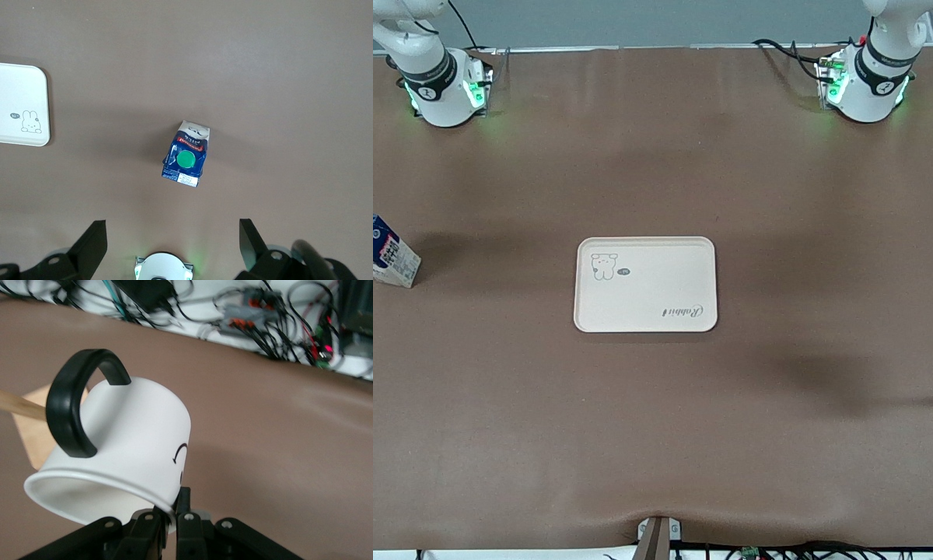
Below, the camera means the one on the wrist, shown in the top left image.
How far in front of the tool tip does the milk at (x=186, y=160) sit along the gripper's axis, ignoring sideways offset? Approx. 10.1 inches
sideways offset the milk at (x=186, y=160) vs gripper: Right 0.4 inches
